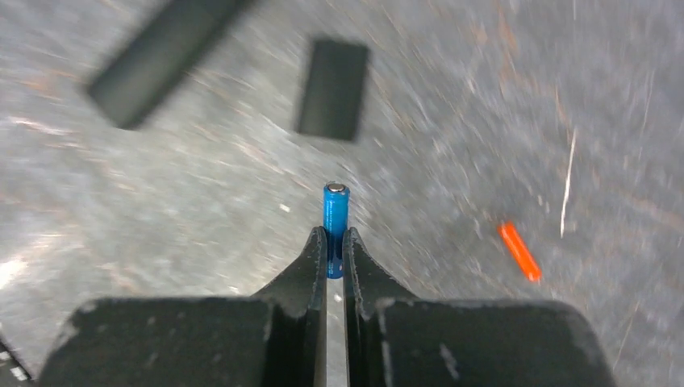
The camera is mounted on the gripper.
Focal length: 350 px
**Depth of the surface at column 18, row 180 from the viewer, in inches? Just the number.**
9.3

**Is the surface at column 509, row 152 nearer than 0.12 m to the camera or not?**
No

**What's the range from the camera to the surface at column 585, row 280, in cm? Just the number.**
23.7

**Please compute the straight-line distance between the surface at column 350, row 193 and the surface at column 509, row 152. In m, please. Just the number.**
0.108

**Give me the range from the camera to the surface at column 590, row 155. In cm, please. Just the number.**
22.8

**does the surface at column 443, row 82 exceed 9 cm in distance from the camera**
Yes

